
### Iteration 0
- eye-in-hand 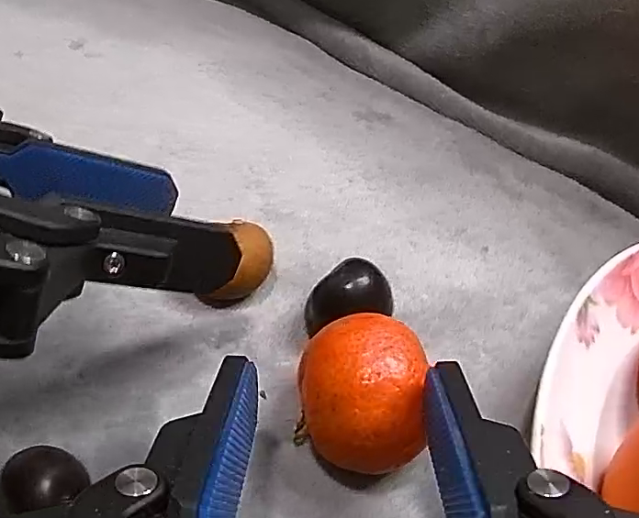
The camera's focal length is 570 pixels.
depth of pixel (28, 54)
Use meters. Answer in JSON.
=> {"value_m": 0.259}
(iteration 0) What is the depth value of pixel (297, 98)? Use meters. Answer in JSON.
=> {"value_m": 0.244}
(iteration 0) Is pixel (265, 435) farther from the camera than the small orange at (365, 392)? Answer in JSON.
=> {"value": true}

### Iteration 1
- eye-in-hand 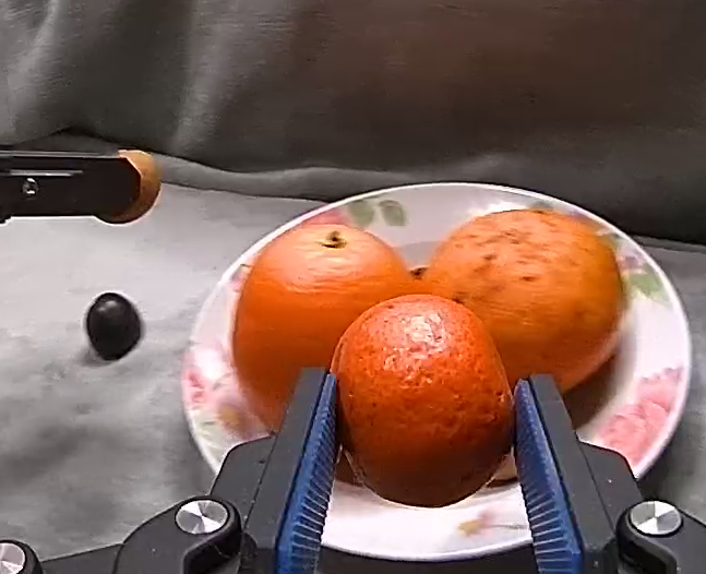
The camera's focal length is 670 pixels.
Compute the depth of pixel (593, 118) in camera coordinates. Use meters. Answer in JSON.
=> {"value_m": 0.278}
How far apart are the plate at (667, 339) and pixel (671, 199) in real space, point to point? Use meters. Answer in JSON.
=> {"value_m": 0.099}
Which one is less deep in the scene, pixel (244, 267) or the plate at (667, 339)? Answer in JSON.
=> {"value": "plate at (667, 339)"}

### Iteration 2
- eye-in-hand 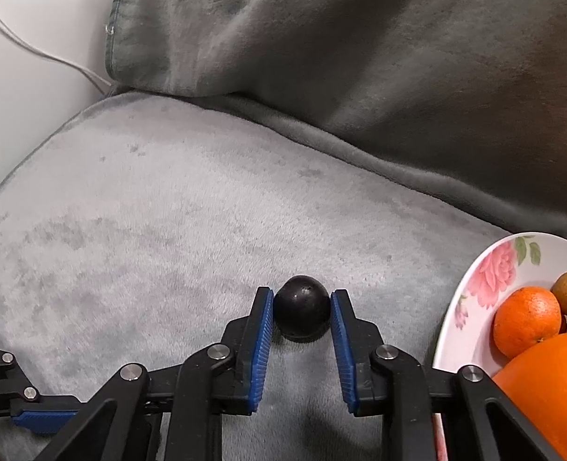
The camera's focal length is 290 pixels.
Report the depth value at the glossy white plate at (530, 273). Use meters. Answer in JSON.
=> {"value_m": 0.115}
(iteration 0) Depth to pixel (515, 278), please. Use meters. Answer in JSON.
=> {"value_m": 0.189}
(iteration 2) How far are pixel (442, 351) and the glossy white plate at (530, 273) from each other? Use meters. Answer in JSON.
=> {"value_m": 0.086}
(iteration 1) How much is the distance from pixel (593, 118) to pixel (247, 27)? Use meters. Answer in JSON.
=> {"value_m": 0.172}
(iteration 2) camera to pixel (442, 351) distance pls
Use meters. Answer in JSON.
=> {"value_m": 0.088}
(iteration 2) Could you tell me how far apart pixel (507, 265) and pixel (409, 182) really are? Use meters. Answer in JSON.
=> {"value_m": 0.095}
